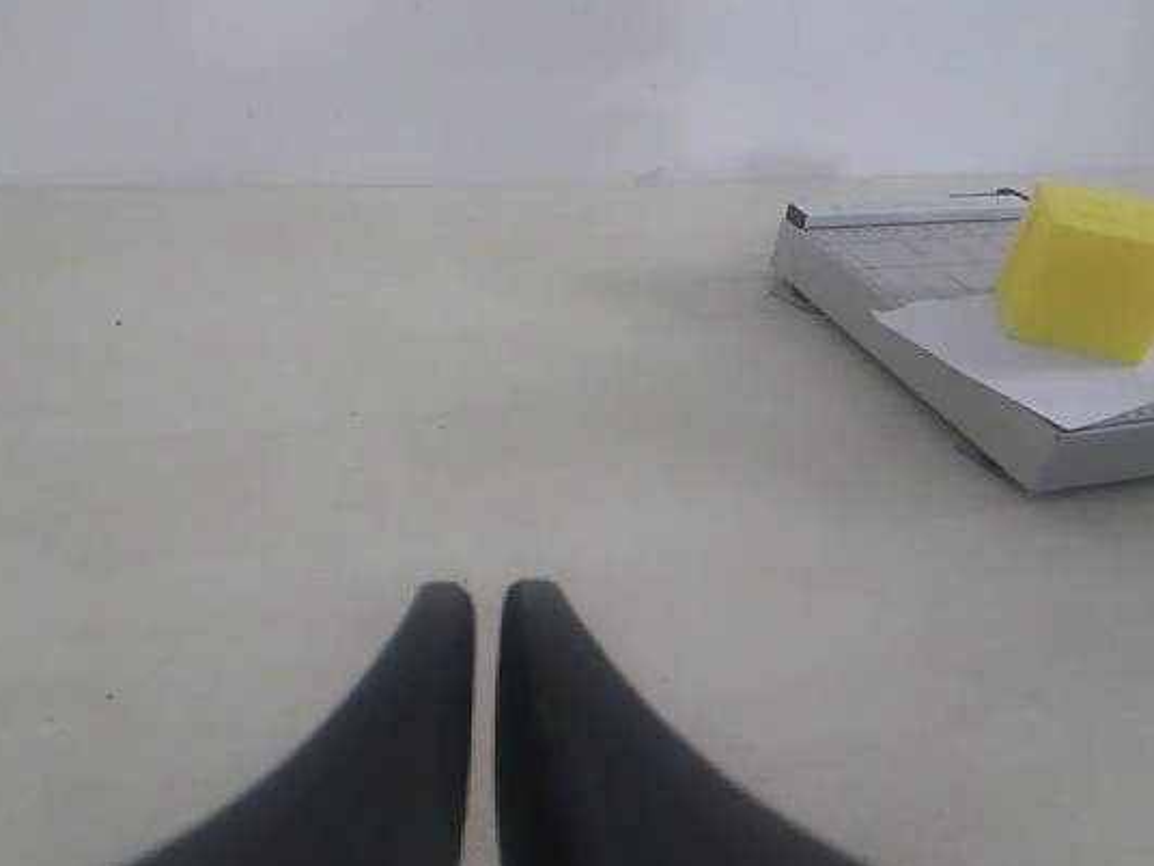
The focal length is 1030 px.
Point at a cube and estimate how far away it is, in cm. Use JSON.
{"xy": [1096, 263], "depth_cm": 48.1}
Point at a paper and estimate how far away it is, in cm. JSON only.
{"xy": [1073, 388], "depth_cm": 47.3}
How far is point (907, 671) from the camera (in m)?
0.370
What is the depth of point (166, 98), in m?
0.615
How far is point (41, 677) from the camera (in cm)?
33.1
